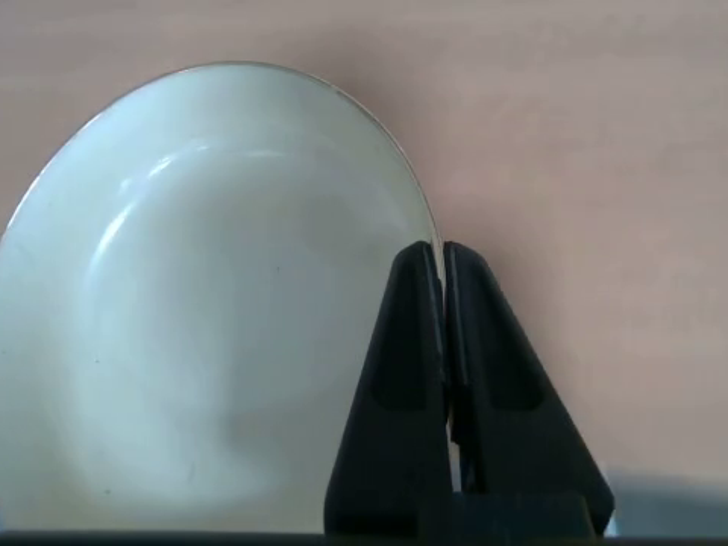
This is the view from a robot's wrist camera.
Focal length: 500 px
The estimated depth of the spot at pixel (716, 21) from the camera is 0.191 metres.
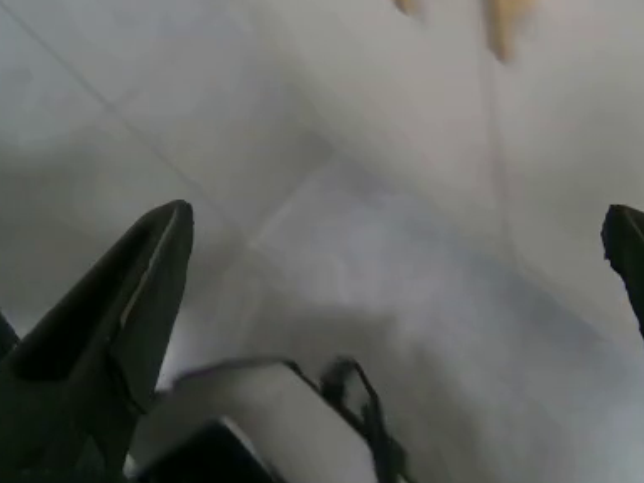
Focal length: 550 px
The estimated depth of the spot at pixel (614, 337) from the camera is 0.720 metres.
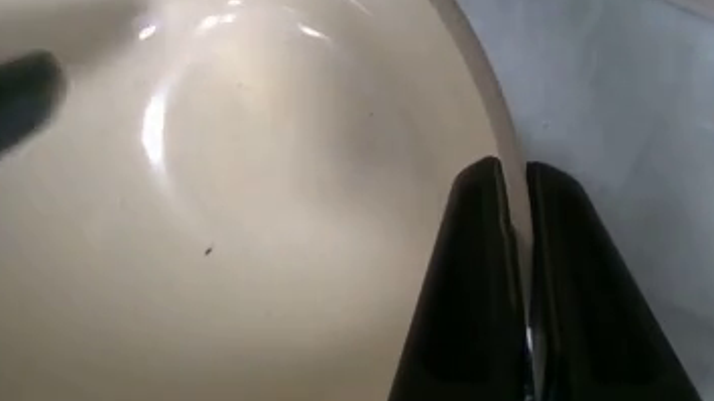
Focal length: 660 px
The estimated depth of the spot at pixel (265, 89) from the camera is 0.178 metres.
